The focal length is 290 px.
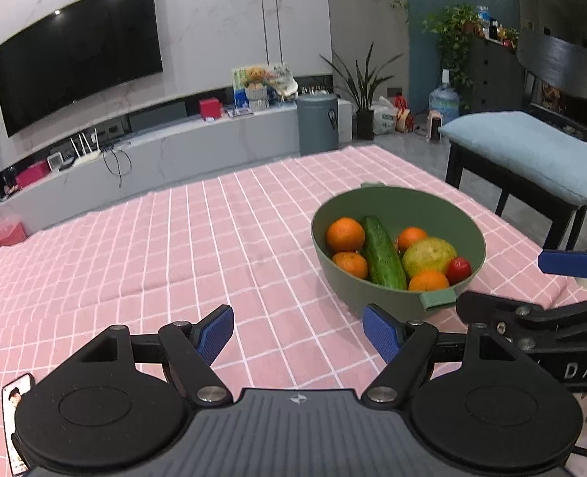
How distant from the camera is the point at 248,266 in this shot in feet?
1.275

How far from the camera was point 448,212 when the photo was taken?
33.1cm

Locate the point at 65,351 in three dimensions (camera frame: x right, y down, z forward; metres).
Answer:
(-0.303, 0.149, 0.274)

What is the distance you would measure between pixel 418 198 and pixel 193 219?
0.376 m

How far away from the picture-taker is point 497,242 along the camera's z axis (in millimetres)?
377

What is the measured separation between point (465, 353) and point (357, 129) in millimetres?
2158

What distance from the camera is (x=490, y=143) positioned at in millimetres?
536

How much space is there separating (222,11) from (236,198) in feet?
5.416

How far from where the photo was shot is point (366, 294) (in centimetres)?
24.8

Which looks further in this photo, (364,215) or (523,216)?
(523,216)

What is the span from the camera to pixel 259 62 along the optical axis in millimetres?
1691

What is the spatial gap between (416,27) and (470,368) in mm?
2729

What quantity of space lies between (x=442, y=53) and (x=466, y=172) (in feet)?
4.643

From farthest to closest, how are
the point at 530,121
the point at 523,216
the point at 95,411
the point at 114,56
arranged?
the point at 114,56
the point at 523,216
the point at 530,121
the point at 95,411

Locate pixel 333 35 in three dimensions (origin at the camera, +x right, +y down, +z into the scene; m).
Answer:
(0.287, -1.480, 1.723)

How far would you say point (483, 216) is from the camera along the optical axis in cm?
43.8

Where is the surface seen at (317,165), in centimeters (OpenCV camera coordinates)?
(5.4, -17.0, 65.6)

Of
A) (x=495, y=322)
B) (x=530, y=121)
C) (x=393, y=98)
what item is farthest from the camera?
(x=393, y=98)

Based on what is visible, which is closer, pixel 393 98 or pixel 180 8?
pixel 180 8

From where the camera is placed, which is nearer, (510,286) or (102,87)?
(510,286)

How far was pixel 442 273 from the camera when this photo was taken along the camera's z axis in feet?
0.881

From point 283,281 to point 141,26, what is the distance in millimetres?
1798

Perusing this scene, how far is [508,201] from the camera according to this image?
1.212 m
